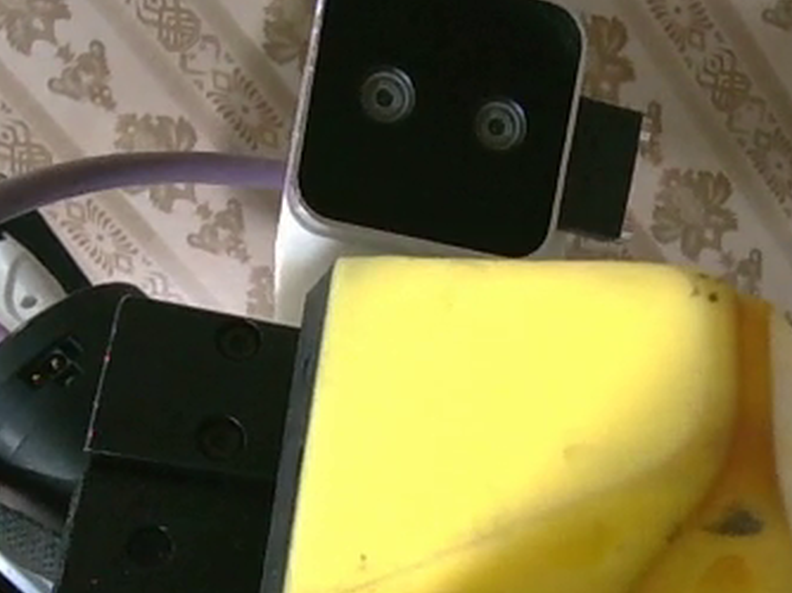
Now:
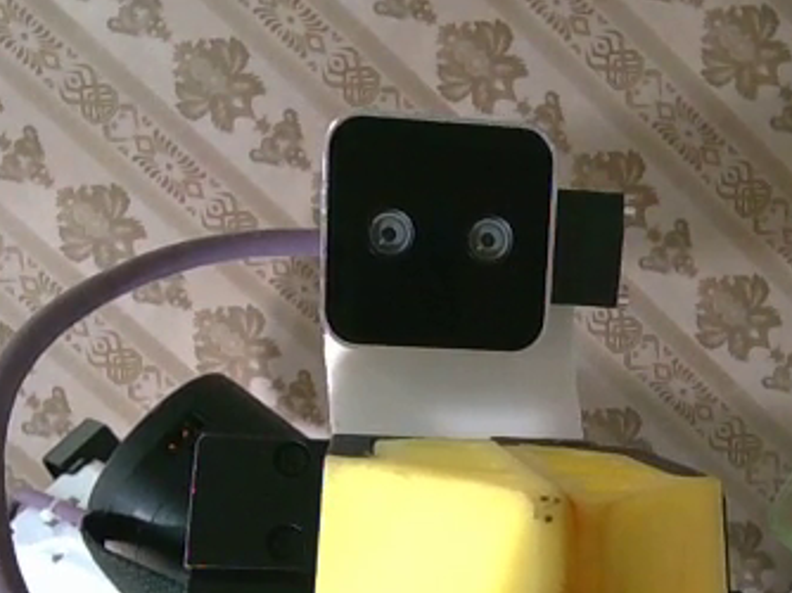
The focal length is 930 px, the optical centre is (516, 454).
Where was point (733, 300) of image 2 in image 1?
[694, 196]
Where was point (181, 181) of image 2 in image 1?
out of view
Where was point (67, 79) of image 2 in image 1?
out of view
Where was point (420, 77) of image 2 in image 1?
out of view
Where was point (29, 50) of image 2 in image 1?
out of view
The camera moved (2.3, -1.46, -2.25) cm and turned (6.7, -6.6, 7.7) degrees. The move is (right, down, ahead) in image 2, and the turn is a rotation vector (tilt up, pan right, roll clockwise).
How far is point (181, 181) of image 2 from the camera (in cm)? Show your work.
Same point in image 1: out of view, so can't triangulate
Depth ≈ 70.0 cm
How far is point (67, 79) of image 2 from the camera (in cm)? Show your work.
Same point in image 1: out of view, so can't triangulate
Depth ≈ 68.7 cm
